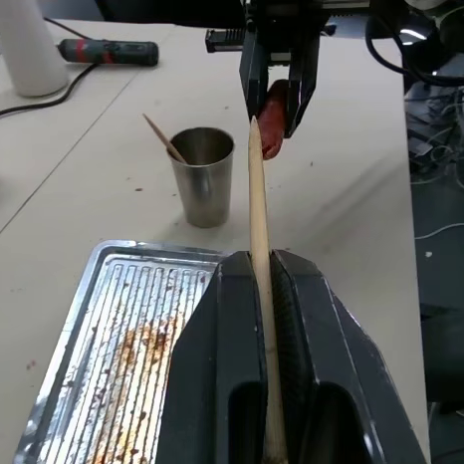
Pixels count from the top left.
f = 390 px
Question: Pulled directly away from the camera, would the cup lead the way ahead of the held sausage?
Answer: Yes.

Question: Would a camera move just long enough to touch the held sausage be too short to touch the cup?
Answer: Yes.

